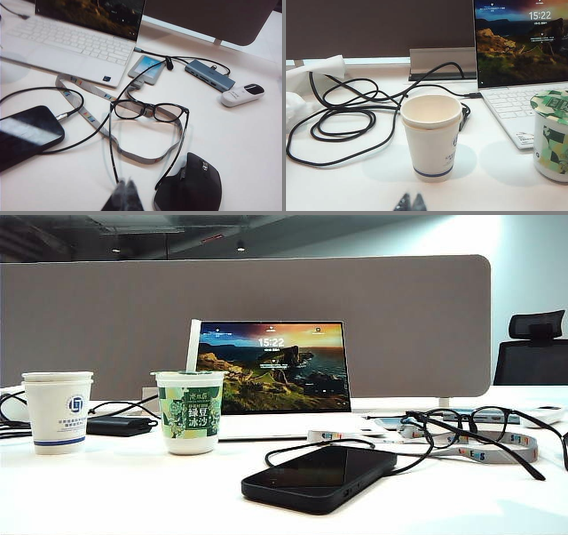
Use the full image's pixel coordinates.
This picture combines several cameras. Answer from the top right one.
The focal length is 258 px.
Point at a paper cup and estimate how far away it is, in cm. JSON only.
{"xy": [431, 136], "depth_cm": 28.4}
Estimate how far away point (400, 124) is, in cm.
45.0
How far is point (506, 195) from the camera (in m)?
0.31
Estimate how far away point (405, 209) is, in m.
0.29
